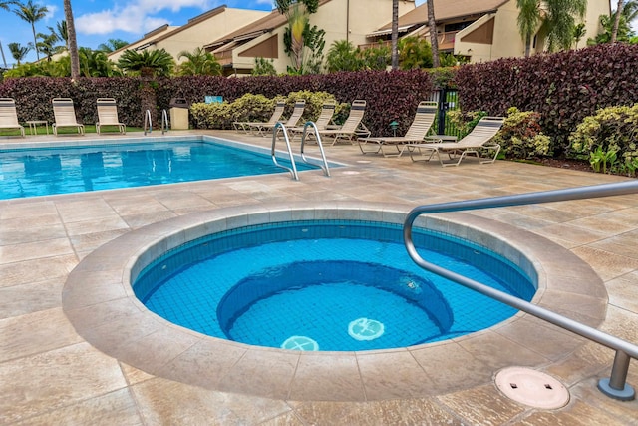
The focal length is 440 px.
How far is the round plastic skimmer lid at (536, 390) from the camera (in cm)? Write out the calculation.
Endpoints: (495, 376), (569, 401)
True size ≈ 39.8 cm
Size in the image = √((569 − 495)² + (401 − 376)²) = 78 px
Distance = focal length × true size ÷ size in the image = 440 × 39.8 ÷ 78 = 224.5 cm
